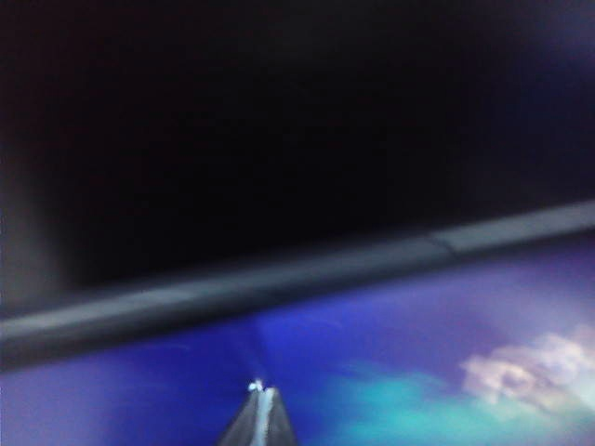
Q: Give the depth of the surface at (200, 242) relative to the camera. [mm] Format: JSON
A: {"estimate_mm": 202}
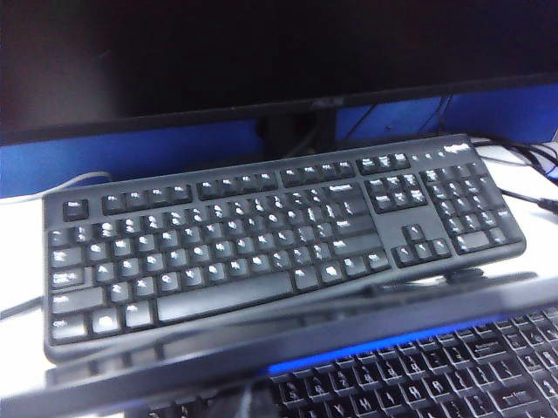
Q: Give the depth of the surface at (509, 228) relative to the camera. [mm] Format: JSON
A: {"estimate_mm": 399}
